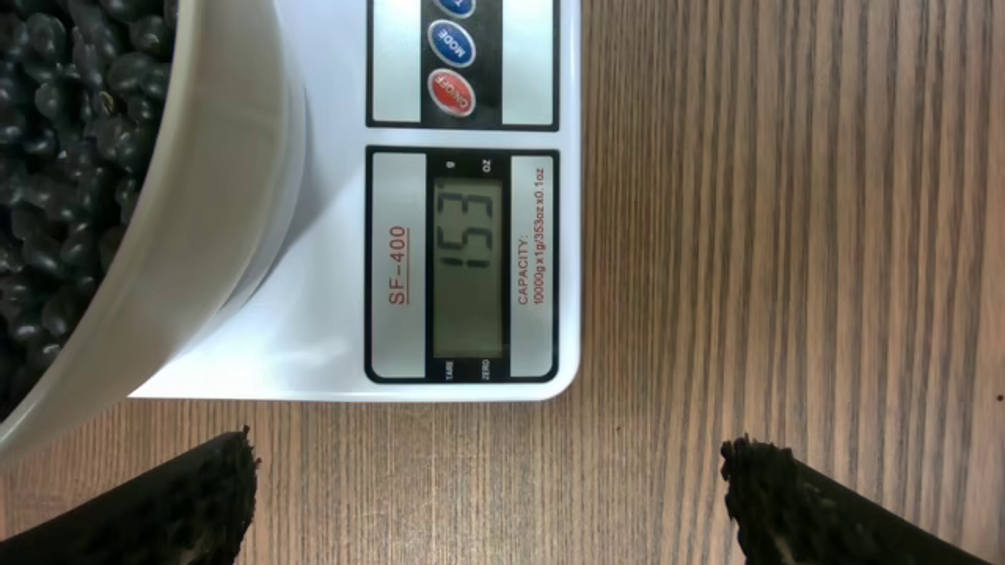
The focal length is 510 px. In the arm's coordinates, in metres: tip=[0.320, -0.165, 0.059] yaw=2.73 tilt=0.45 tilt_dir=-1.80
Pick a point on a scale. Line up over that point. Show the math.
Scale: pixel (413, 305)
Going straight down, the gripper lands at: (517, 397)
Error right in the picture ~ -0.030 m
Error up in the picture ~ 0.026 m
Picture right, in the arm's axes = (cos(yaw), sin(yaw)) = (cos(2.73), sin(2.73)) = (-0.916, 0.400)
Picture up, in the arm's axes = (-sin(yaw), cos(yaw)) = (-0.400, -0.916)
Move = error right * picture right + error up * picture up = -0.030 * (-0.916, 0.400) + 0.026 * (-0.400, -0.916) = (0.017, -0.036) m
New position = tip + move = (0.320, -0.165) + (0.017, -0.036) = (0.337, -0.201) m
Length of the move = sqrt(0.017**2 + (-0.036)**2) = 0.040 m
Lined up before the move (within 0.02 m)? 0.040 >= 0.02, so no
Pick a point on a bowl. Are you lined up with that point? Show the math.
Bowl: pixel (134, 328)
Going straight down, the gripper lands at: (517, 397)
Error right in the picture ~ -0.060 m
Error up in the picture ~ 0.025 m
Picture right, in the arm's axes = (cos(yaw), sin(yaw)) = (cos(2.73), sin(2.73)) = (-0.916, 0.400)
Picture up, in the arm's axes = (-sin(yaw), cos(yaw)) = (-0.400, -0.916)
Move = error right * picture right + error up * picture up = -0.060 * (-0.916, 0.400) + 0.025 * (-0.400, -0.916) = (0.045, -0.047) m
New position = tip + move = (0.320, -0.165) + (0.045, -0.047) = (0.365, -0.212) m
Length of the move = sqrt(0.045**2 + (-0.047)**2) = 0.065 m
Lined up (within 0.02 m)? 0.065 >= 0.02, so no
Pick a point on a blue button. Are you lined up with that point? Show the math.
Blue button: pixel (451, 44)
Going straight down, the gripper lands at: (517, 397)
Error right in the picture ~ -0.020 m
Error up in the picture ~ 0.103 m
Picture right, in the arm's axes = (cos(yaw), sin(yaw)) = (cos(2.73), sin(2.73)) = (-0.916, 0.400)
Picture up, in the arm's axes = (-sin(yaw), cos(yaw)) = (-0.400, -0.916)
Move = error right * picture right + error up * picture up = -0.020 * (-0.916, 0.400) + 0.103 * (-0.400, -0.916) = (-0.023, -0.102) m
New position = tip + move = (0.320, -0.165) + (-0.023, -0.102) = (0.297, -0.267) m
Length of the move = sqrt((-0.023)**2 + (-0.102)**2) = 0.105 m
Lined up (within 0.02 m)? 0.105 >= 0.02, so no
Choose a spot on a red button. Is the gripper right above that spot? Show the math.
Red button: pixel (451, 93)
Going straight down, the gripper lands at: (517, 397)
Error right in the picture ~ -0.020 m
Error up in the picture ~ 0.087 m
Picture right, in the arm's axes = (cos(yaw), sin(yaw)) = (cos(2.73), sin(2.73)) = (-0.916, 0.400)
Picture up, in the arm's axes = (-sin(yaw), cos(yaw)) = (-0.400, -0.916)
Move = error right * picture right + error up * picture up = -0.020 * (-0.916, 0.400) + 0.087 * (-0.400, -0.916) = (-0.016, -0.088) m
New position = tip + move = (0.320, -0.165) + (-0.016, -0.088) = (0.304, -0.253) m
Length of the move = sqrt((-0.016)**2 + (-0.088)**2) = 0.089 m
Lined up (within 0.02 m)? 0.089 >= 0.02, so no
